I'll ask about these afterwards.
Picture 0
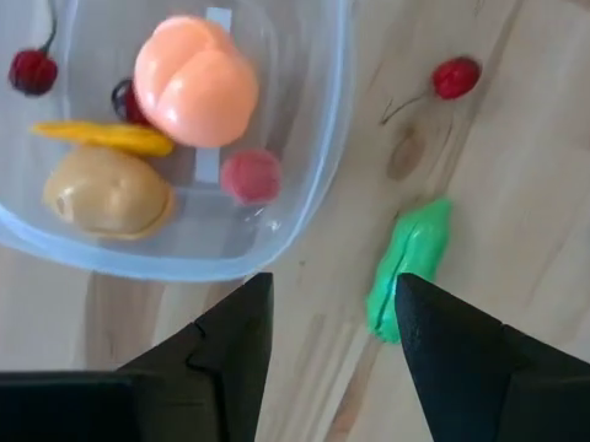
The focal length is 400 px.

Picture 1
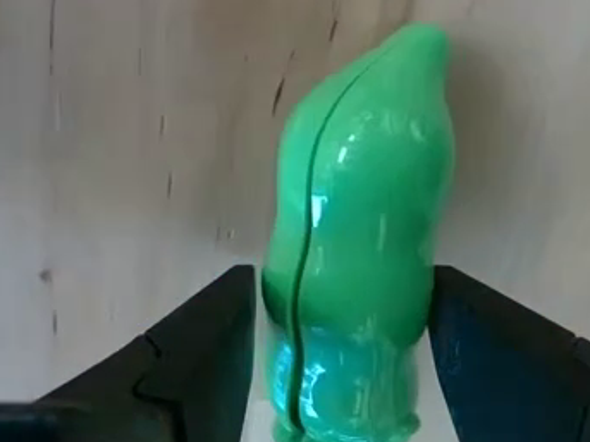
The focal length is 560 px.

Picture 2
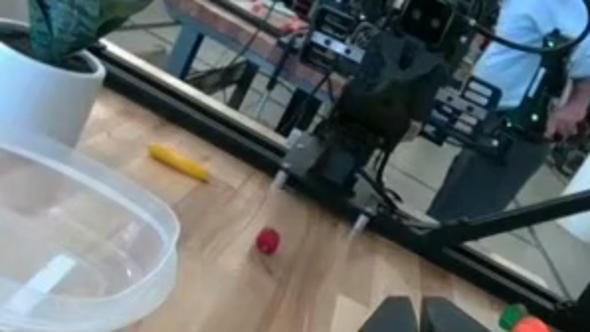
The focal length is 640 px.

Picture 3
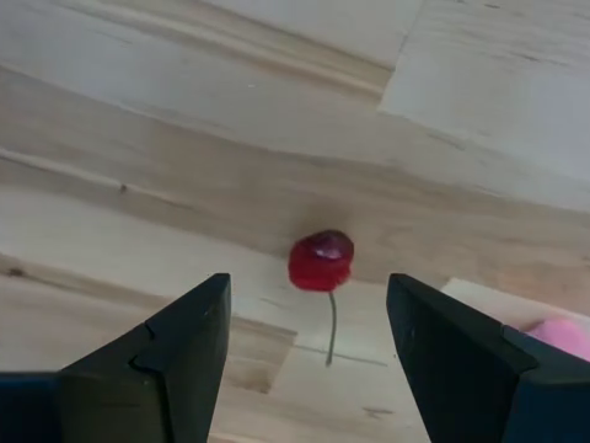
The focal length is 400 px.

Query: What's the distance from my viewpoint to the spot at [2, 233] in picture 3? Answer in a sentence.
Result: The spot at [2, 233] in picture 3 appears at a camera distance of 13.4 centimeters.
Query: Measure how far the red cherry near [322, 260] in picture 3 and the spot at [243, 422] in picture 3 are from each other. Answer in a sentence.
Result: A straight line from the red cherry near [322, 260] in picture 3 to the spot at [243, 422] in picture 3 would be 11.7 centimeters long.
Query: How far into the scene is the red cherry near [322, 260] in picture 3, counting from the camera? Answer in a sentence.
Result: The z-distance from the camera to the red cherry near [322, 260] in picture 3 is 11.8 centimeters.
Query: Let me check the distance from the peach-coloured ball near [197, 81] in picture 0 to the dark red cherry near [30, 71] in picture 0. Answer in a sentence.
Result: The Euclidean distance from the peach-coloured ball near [197, 81] in picture 0 to the dark red cherry near [30, 71] in picture 0 measures 9.1 centimeters.
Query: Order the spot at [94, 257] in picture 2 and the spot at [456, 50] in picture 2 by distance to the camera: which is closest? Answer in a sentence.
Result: In the comparison between the spot at [94, 257] in picture 2 and the spot at [456, 50] in picture 2, the closer to the camera is the spot at [94, 257] in picture 2.
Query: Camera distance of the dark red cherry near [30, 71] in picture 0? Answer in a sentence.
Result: In camera coordinates, the dark red cherry near [30, 71] in picture 0 has a depth of 18.8 centimeters.
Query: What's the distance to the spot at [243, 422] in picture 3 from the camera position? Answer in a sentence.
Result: The picture puts the spot at [243, 422] in picture 3 at a depth of 19.0 centimeters.
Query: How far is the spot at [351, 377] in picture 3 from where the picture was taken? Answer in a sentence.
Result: The spot at [351, 377] in picture 3 has a depth from the camera of 16.9 centimeters.
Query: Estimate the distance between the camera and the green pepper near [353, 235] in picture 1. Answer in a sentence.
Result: Relative to the camera, the green pepper near [353, 235] in picture 1 sits at a depth of 8.4 centimeters.
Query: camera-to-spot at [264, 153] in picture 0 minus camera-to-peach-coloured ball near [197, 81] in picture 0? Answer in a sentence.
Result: Relative to the camera, the spot at [264, 153] in picture 0 is deeper than the peach-coloured ball near [197, 81] in picture 0 by 4.0 centimeters.
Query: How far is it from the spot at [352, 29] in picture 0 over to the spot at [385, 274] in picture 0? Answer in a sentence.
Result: Measured in 3D, the distance from the spot at [352, 29] in picture 0 to the spot at [385, 274] in picture 0 is 13.1 centimeters.
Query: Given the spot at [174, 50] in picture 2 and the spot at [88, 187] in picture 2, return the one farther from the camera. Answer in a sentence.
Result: Between the spot at [174, 50] in picture 2 and the spot at [88, 187] in picture 2, the more distant from the lens is the spot at [174, 50] in picture 2.
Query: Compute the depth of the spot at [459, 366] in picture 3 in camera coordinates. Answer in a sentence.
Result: The estimated depth of the spot at [459, 366] in picture 3 from the camera is 7.4 centimeters.
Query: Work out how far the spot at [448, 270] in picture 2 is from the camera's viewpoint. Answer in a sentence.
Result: The spot at [448, 270] in picture 2 lies at roughly 75.2 centimeters from the camera.
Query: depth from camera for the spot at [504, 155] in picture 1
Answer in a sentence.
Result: The camera is separated from the spot at [504, 155] in picture 1 by 11.0 centimeters.
